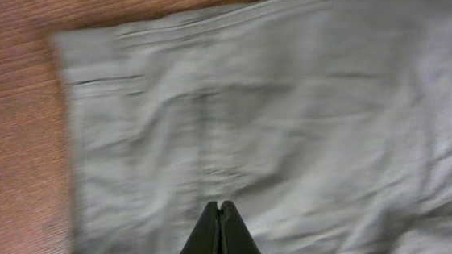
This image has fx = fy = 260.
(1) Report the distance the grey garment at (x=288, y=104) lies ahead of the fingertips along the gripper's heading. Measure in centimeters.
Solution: About 15.1 centimeters.
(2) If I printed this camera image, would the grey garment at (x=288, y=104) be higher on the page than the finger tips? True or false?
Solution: True.
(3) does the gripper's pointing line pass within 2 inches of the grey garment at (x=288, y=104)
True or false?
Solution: False.
